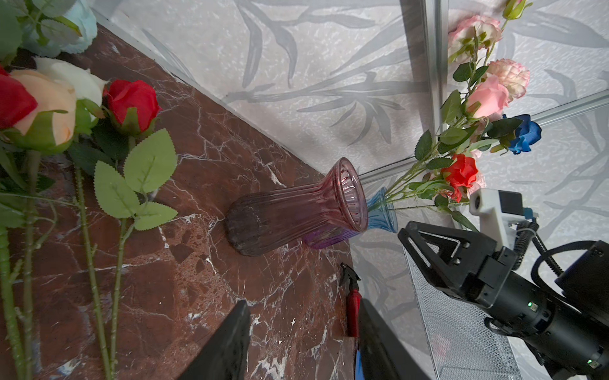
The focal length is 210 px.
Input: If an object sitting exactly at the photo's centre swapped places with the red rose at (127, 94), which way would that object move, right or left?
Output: Left.
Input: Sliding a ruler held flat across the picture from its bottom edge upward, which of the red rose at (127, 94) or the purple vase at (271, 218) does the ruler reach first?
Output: The purple vase.
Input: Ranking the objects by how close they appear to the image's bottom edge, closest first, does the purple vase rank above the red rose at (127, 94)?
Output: Yes.
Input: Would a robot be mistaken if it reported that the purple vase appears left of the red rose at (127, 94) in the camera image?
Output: Yes.
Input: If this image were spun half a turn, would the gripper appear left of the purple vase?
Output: Yes.
